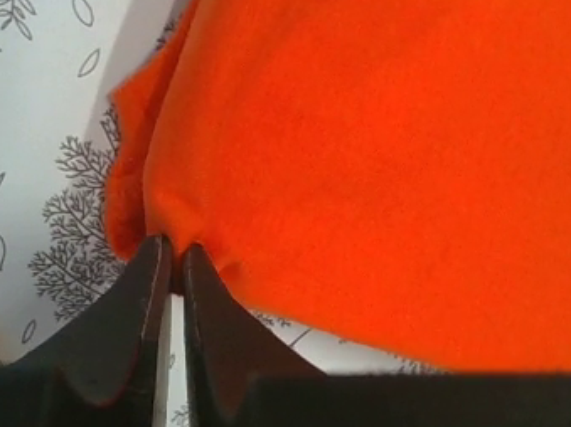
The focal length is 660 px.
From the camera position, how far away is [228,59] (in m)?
0.152

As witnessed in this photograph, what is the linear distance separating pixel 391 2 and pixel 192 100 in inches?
2.45

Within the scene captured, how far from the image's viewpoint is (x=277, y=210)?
0.554 ft

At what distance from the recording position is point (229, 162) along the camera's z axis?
15.9 centimetres

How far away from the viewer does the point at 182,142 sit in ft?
0.489

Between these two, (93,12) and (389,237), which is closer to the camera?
(93,12)

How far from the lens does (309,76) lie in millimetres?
167

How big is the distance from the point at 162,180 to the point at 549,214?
131mm

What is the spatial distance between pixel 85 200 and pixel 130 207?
0.011 meters

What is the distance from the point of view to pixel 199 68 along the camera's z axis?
0.492ft

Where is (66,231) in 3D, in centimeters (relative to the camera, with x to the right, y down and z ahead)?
(-5.3, 0.4, 15.5)

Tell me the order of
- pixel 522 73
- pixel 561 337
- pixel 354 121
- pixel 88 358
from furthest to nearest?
1. pixel 561 337
2. pixel 522 73
3. pixel 354 121
4. pixel 88 358

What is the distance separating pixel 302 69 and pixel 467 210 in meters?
0.070

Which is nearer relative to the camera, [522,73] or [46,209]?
[46,209]

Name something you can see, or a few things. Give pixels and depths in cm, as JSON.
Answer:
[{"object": "orange hem", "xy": [428, 52], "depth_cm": 18.5}]

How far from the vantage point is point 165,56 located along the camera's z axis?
0.159m

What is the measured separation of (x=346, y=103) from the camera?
0.571 ft

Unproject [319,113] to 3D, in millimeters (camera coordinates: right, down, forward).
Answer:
(8, -26, 170)
